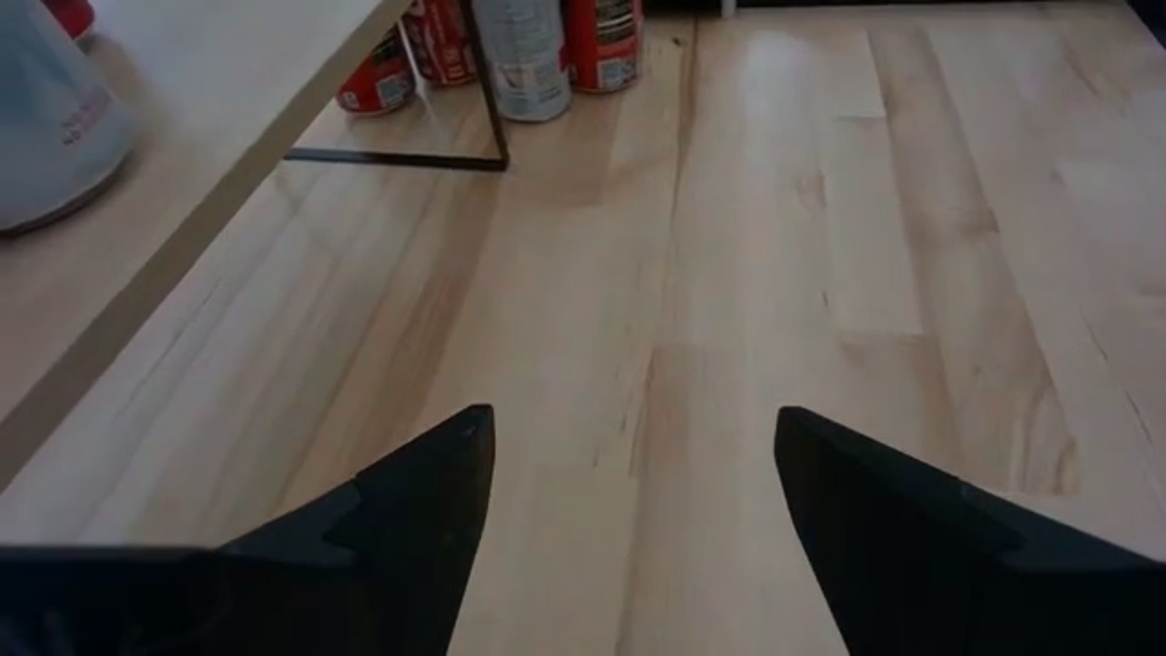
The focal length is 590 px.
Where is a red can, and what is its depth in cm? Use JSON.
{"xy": [378, 90], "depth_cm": 44.1}
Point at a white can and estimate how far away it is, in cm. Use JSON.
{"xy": [66, 124], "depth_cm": 16.5}
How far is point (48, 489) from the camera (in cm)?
28.8
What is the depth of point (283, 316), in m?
0.343
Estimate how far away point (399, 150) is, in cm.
43.2
